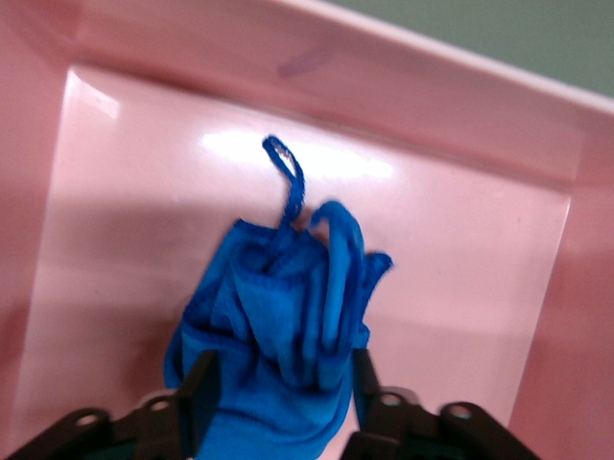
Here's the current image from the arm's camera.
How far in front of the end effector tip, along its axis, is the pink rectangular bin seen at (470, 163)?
The pink rectangular bin is 6.5 cm ahead.
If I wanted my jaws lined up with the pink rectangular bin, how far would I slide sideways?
10.7 cm right.
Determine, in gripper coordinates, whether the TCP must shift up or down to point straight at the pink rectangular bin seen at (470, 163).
Move the gripper up.
